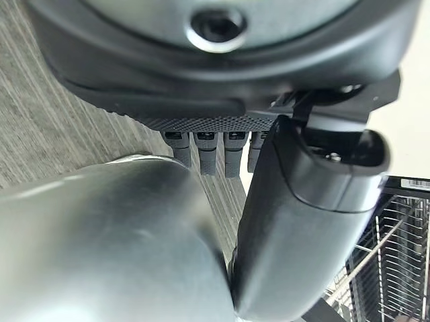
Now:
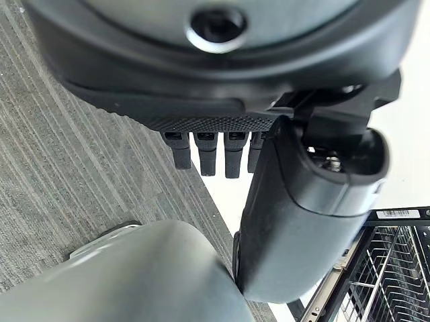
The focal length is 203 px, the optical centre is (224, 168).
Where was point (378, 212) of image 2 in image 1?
[403, 180]
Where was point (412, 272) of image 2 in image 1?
[416, 247]
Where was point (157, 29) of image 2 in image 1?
on the gripper
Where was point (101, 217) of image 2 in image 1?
[116, 142]
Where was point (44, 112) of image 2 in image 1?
hidden
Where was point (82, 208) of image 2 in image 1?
[97, 131]
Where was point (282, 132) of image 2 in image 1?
on the gripper
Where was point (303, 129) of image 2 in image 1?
on the gripper
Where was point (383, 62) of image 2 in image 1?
on the gripper
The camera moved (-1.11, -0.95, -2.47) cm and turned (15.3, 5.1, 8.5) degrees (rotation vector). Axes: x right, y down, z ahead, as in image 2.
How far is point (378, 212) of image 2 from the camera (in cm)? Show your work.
Same point in image 1: (403, 180)
Lens distortion: small
Without the rotation = (403, 180) rotated by (-15.3, -5.1, -8.5) degrees = (382, 208)
Parallax in x = 382 - 378 = 4 px, too small to triangulate
Depth by eye ≈ 39.8 cm
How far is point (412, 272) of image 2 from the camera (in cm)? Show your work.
Same point in image 1: (416, 247)
Lens distortion: small
Without the rotation = (416, 247) rotated by (-15.3, -5.1, -8.5) degrees = (419, 276)
Parallax in x = 419 - 412 = 7 px, too small to triangulate
Depth by eye ≈ 42.5 cm
